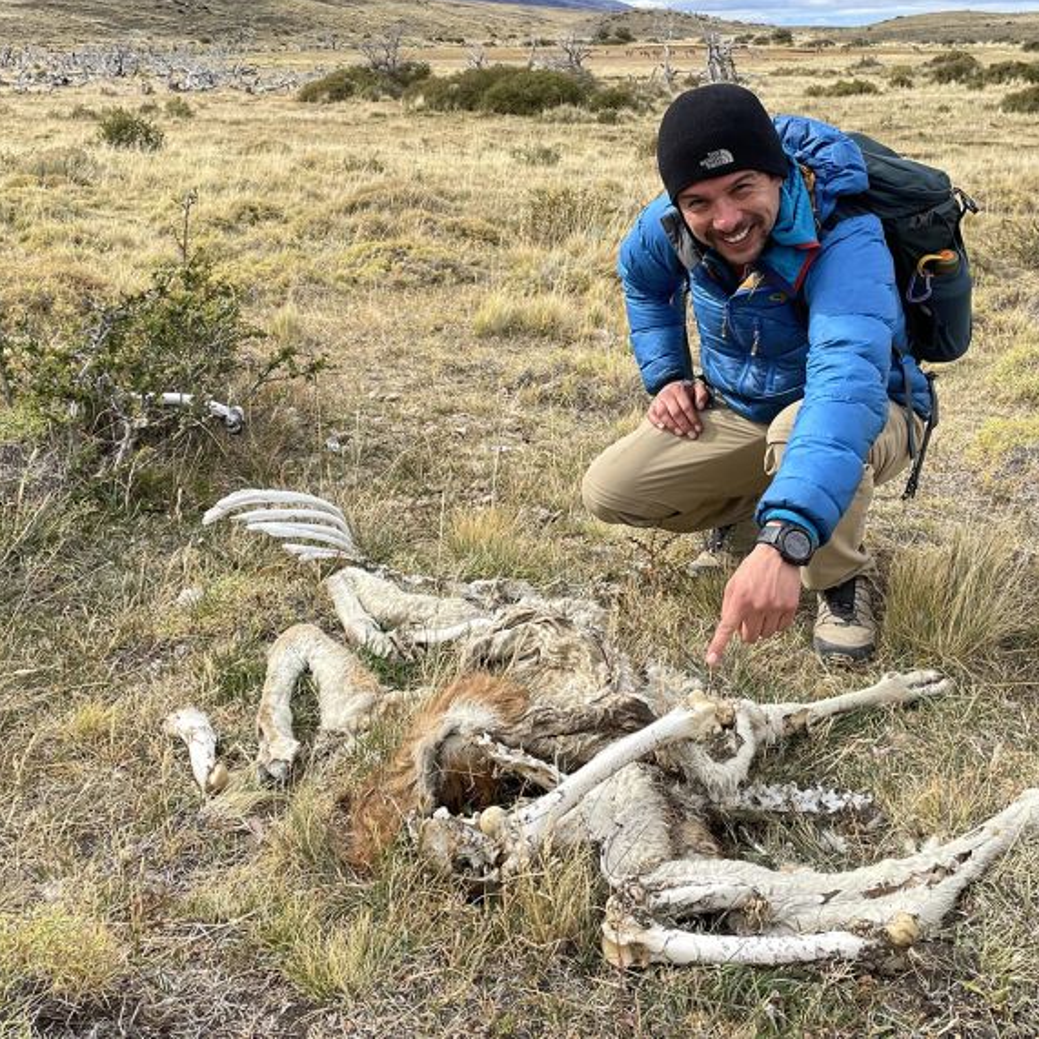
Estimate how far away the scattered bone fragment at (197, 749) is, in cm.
282.2
